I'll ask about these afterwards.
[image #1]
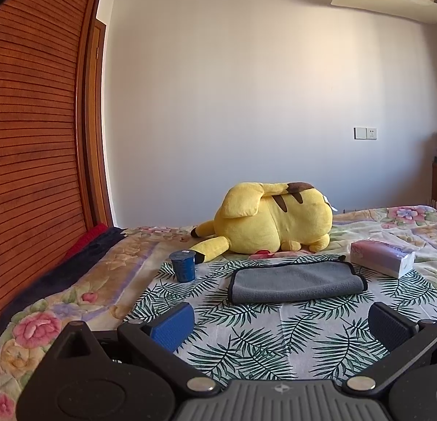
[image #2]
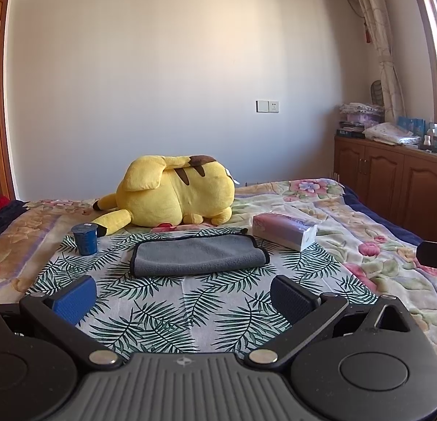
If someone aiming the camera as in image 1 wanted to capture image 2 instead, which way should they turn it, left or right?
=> Right
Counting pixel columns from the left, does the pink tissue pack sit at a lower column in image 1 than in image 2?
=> No
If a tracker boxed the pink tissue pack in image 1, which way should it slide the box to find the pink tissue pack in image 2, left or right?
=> Left
